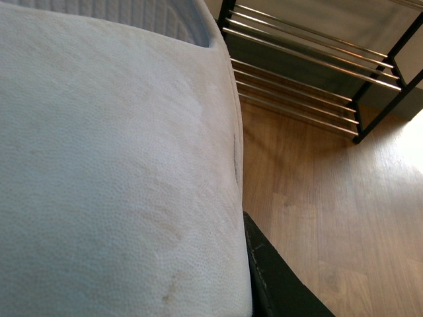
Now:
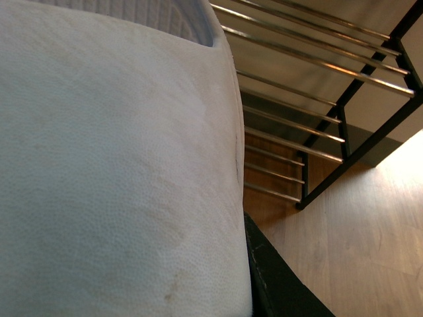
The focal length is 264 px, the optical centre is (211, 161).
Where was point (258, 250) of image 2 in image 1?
on the gripper
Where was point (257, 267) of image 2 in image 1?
on the gripper
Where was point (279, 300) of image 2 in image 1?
on the gripper
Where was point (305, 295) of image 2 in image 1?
on the gripper
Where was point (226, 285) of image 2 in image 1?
on the gripper
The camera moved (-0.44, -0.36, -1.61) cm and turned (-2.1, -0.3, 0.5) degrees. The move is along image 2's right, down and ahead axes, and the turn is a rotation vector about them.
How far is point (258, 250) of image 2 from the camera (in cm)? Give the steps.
Same point in image 1: it moves with the camera, so can't triangulate
Depth ~ 7.2 cm
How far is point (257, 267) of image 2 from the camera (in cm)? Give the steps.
Same point in image 1: it moves with the camera, so can't triangulate
Depth ~ 6.8 cm
